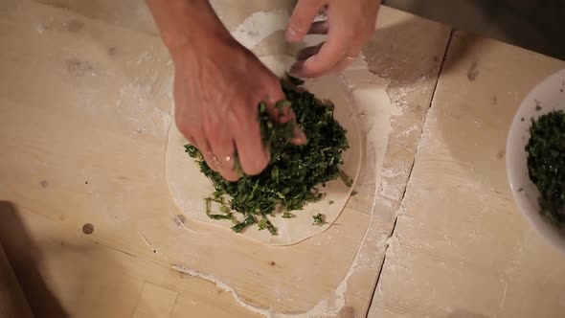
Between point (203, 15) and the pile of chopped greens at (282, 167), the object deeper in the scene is the pile of chopped greens at (282, 167).
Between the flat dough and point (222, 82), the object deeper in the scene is the flat dough.
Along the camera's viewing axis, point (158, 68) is 83.4 cm out.
